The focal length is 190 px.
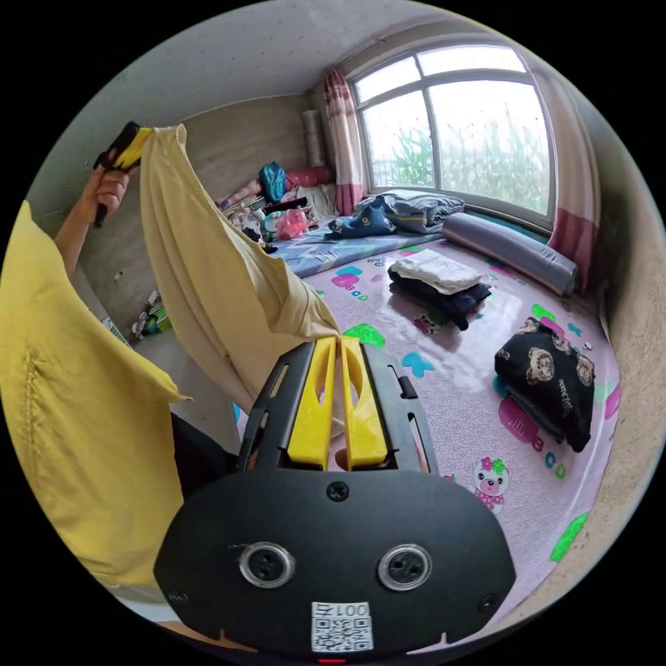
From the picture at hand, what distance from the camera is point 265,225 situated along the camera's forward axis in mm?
1812

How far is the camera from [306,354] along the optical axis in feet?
0.330

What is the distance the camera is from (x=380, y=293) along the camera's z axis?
850 millimetres

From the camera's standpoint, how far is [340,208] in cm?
243.7

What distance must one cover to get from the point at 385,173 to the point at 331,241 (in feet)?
6.064

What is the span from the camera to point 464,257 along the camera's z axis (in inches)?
41.22

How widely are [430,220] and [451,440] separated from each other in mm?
1474

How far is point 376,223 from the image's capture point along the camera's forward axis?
1.279 metres

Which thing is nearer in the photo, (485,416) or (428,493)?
(428,493)

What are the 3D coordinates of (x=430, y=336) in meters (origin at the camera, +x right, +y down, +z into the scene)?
(0.328, -0.006, 0.621)

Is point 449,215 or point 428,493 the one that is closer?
point 428,493

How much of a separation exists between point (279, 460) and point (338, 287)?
0.937 metres

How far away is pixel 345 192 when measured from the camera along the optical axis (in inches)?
88.23

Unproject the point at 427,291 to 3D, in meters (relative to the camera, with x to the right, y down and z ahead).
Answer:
(0.336, -0.170, 0.647)

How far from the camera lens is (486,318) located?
0.634 meters

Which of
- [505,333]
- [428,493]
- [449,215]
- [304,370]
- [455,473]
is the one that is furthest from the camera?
[449,215]

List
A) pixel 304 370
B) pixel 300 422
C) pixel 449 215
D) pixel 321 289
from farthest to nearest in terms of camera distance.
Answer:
pixel 449 215 → pixel 321 289 → pixel 304 370 → pixel 300 422

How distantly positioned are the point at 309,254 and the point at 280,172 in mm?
1986

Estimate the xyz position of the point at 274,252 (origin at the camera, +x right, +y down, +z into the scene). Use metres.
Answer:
(-0.478, -0.675, 1.408)

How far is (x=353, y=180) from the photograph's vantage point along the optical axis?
2.092 m

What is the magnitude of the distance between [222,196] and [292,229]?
1.844 m

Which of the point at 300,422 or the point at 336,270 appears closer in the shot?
the point at 300,422

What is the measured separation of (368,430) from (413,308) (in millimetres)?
758
